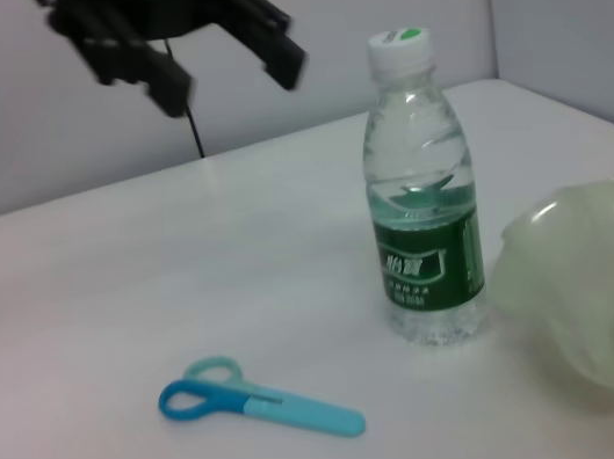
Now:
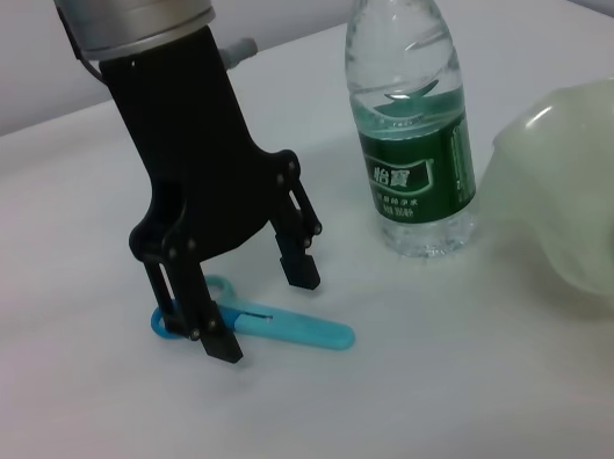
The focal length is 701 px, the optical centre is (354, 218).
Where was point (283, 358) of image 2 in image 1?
[293, 444]
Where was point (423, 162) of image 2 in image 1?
[435, 252]
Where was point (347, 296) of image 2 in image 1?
[357, 382]
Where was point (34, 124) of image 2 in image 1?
[46, 203]
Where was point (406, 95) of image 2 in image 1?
[422, 188]
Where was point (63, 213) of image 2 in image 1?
[73, 291]
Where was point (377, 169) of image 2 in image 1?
[390, 258]
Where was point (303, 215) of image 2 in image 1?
moved
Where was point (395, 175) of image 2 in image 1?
[408, 264]
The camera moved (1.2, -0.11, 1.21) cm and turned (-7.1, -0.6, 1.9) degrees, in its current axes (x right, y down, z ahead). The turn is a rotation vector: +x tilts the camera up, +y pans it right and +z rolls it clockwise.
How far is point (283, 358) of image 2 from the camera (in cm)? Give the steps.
Same point in image 1: (293, 444)
Lens distortion: small
Corrected for the turn = (293, 444) rotated by (7.1, 0.6, -1.9) degrees = (308, 353)
Shift in x = 308 - 283 = 25 px
Pixels from centre = 308 - 354 = -46 px
Depth = (focal length * move right - pixels from centre * move ahead) / shift = (701 * 1.2 - (-46) * 1.21) / 25 = (841.2 - (-55.66)) / 25 = 896.86 / 25 = 35.9 cm
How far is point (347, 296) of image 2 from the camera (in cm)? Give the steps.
Same point in image 1: (357, 382)
Lens distortion: small
Corrected for the turn = (357, 382) rotated by (7.1, 0.6, -1.9) degrees = (368, 292)
Shift in x = 368 - 347 = 21 px
Pixels from centre = 368 - 354 = 14 px
Depth = (focal length * move right - pixels from centre * move ahead) / shift = (701 * 1.2 - 14 * 1.21) / 21 = (841.2 - 16.94) / 21 = 824.26 / 21 = 39.3 cm
